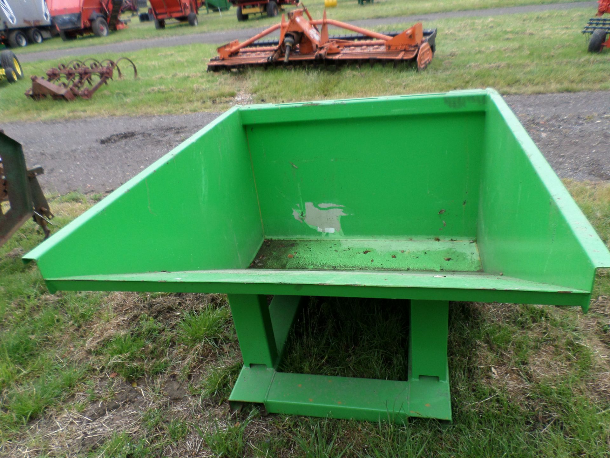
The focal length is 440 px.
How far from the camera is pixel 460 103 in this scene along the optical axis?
2311 mm

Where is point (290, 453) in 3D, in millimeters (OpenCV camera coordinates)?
(-55, 835, 1621)

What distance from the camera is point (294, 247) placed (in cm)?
271

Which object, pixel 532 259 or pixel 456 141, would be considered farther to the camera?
pixel 456 141

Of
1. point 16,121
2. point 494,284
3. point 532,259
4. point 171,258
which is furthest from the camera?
point 16,121

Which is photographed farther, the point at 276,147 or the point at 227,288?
the point at 276,147

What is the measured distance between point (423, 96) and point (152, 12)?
55.0 feet

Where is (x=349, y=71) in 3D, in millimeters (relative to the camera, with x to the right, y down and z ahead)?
(659, -2302, 6375)

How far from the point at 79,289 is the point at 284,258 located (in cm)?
149

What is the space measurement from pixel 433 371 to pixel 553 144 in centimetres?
321

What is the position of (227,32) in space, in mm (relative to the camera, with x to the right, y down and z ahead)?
(-2414, -6082, 13469)

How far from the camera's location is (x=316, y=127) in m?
2.54

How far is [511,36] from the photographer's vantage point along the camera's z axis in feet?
27.2

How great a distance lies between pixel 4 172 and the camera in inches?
109

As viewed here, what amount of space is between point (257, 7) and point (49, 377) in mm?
15087

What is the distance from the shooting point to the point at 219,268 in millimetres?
2221

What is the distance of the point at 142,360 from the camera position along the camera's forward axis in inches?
85.0

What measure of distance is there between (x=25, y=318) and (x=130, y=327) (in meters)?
0.66

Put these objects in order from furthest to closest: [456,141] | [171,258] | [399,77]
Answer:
1. [399,77]
2. [456,141]
3. [171,258]

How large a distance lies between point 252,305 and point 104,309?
1300 millimetres

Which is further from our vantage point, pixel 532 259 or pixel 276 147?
pixel 276 147

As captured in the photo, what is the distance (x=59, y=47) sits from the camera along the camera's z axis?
14.8 meters

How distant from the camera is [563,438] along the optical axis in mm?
1543
